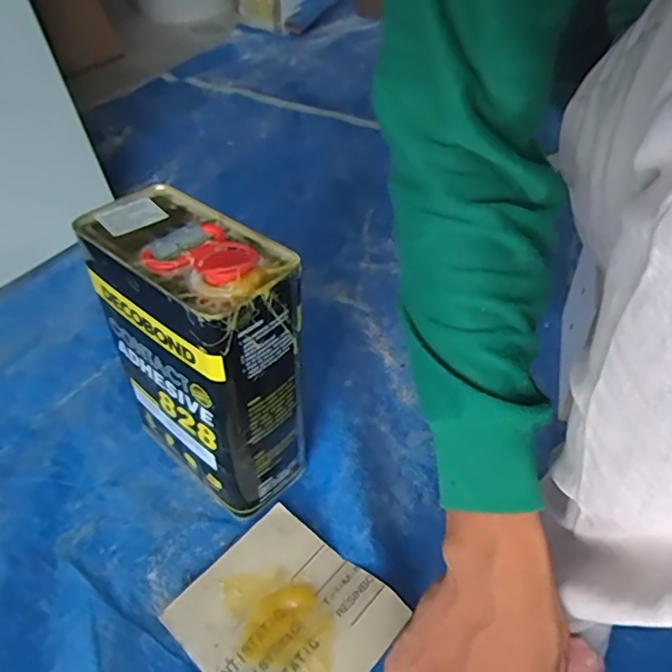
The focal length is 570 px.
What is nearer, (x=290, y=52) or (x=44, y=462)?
(x=44, y=462)

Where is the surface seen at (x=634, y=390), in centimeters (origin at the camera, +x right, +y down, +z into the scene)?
(9.6, 1.7, 18.1)

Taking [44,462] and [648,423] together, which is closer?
[648,423]

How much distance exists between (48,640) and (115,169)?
0.826 m

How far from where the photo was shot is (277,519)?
1.664 feet

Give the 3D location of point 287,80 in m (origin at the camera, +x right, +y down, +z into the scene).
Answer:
(-0.113, -0.599, 1.325)

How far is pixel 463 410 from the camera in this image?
304 millimetres

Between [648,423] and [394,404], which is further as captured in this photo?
[394,404]

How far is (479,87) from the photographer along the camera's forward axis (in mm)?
272

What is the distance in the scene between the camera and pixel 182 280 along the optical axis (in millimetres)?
383

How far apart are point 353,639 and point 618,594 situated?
21.6 cm

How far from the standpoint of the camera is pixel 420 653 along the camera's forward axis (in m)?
0.320

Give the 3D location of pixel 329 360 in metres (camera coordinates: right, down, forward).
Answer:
(-0.008, 0.028, 0.640)

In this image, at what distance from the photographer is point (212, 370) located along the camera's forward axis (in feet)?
1.256

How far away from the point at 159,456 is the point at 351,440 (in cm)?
18.9

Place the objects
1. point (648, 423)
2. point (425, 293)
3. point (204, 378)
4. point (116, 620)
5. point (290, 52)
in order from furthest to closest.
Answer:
point (290, 52)
point (116, 620)
point (204, 378)
point (425, 293)
point (648, 423)

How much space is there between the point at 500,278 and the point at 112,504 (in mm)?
411

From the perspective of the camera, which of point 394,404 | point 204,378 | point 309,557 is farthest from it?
point 394,404

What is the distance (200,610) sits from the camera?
1.472ft

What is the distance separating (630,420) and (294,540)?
0.368 m

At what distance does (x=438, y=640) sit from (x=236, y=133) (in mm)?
1029

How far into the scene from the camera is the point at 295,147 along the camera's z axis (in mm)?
1079

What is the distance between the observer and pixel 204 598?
456 mm
